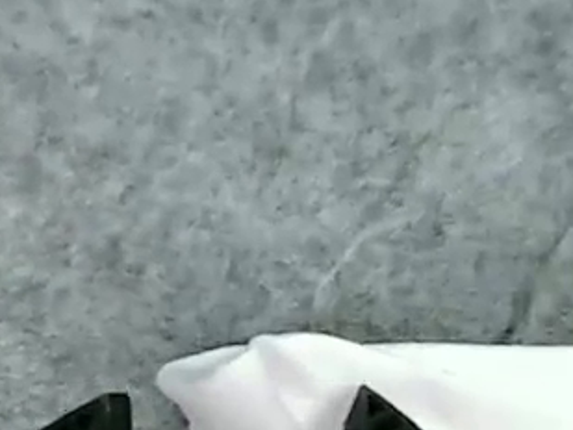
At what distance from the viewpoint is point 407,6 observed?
0.123 meters

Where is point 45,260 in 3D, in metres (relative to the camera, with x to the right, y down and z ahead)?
(-0.037, 0.007, 0.128)

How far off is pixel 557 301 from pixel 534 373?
0.013 m

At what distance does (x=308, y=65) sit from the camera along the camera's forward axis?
4.84 inches

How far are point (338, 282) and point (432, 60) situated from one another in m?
0.036

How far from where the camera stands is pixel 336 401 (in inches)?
5.17

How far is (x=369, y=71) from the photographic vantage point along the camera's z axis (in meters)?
0.125

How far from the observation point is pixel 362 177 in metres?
0.130

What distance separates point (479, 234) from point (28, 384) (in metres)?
0.076

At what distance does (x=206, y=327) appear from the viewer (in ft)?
0.441

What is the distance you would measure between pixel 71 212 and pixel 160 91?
0.075 feet

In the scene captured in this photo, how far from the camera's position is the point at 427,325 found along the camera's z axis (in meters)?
0.139

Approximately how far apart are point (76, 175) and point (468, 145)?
58mm

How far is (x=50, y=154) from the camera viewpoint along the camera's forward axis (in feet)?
0.400

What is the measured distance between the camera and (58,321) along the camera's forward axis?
0.131 metres

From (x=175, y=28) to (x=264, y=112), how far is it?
1.7 centimetres

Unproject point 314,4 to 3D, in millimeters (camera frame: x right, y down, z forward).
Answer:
(4, -29, 120)

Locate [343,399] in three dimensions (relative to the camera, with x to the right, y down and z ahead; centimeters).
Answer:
(0.9, 2.9, 13.1)
